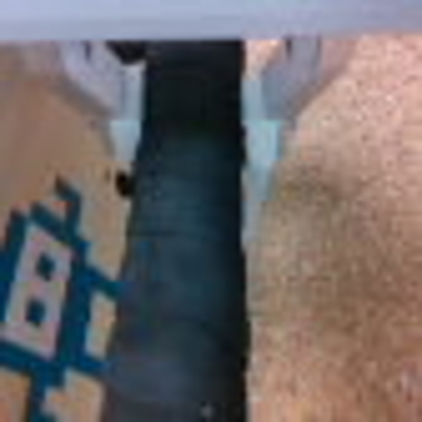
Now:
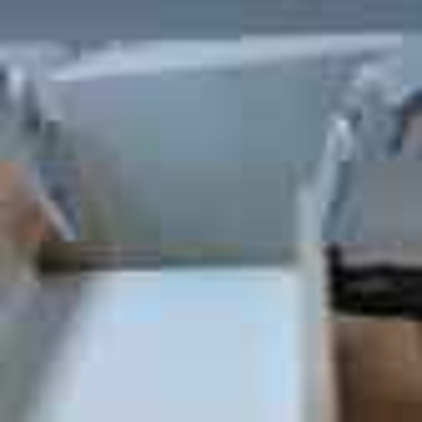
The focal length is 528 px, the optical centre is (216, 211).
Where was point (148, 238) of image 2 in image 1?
out of view
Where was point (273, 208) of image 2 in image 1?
out of view
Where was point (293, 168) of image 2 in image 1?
out of view
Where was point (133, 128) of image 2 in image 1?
out of view
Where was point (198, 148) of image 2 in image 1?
out of view
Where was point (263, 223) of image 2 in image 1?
out of view
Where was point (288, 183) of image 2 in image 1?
out of view
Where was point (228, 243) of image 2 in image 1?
out of view
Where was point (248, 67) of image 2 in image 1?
out of view
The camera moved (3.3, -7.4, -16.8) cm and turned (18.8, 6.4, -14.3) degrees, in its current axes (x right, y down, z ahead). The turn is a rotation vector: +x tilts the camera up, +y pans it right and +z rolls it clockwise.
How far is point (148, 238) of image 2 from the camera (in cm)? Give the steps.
Match in image 1: out of view, so can't triangulate
Depth ≈ 55.7 cm
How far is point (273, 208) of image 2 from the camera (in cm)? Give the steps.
Match in image 1: out of view, so can't triangulate
Depth ≈ 51.8 cm
